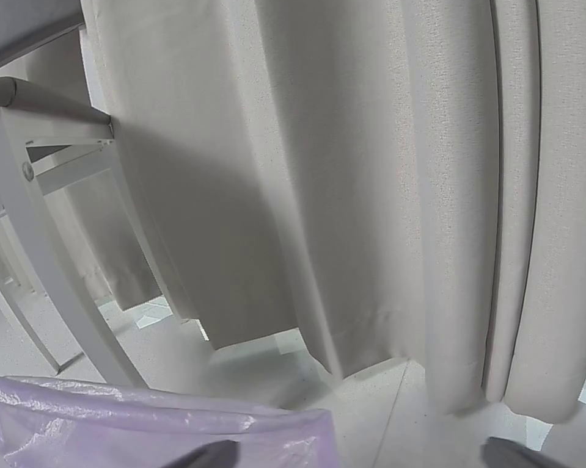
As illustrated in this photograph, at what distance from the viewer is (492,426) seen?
0.275 m

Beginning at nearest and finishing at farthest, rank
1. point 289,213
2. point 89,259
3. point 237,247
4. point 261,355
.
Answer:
point 289,213 → point 237,247 → point 261,355 → point 89,259

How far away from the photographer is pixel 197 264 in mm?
462

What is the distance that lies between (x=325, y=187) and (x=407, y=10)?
16.8 centimetres

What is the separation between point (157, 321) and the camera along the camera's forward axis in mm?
722

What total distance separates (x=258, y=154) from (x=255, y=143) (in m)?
0.014

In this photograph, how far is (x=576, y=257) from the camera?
0.173 metres

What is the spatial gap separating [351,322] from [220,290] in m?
0.216

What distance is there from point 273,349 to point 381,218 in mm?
319

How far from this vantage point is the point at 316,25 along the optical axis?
0.260 metres

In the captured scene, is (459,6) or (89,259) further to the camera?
(89,259)

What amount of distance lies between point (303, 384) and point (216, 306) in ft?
0.593

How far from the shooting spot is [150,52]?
35.8cm

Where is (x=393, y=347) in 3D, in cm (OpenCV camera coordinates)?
(13.3, 15.2, 39.1)

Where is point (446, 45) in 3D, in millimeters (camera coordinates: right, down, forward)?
(93, -126, 176)

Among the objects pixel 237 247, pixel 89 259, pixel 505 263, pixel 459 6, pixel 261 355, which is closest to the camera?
pixel 459 6

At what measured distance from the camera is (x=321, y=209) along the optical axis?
0.315 meters

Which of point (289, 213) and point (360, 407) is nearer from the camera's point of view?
point (289, 213)

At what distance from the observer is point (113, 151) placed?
52.5 cm

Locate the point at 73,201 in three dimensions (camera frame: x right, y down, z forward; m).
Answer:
(-0.486, -0.084, 0.649)

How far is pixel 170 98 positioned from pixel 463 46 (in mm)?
332

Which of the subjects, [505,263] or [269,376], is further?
[269,376]

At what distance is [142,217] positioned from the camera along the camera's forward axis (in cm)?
56.8
